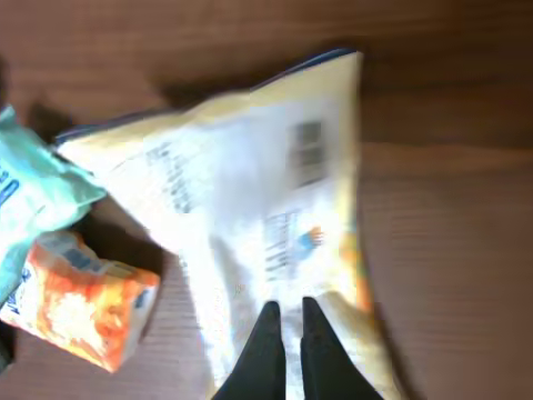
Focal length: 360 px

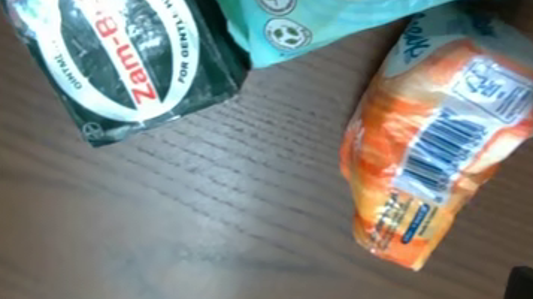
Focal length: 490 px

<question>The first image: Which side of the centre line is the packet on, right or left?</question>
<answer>left</answer>
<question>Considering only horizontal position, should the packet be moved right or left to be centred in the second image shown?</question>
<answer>left</answer>
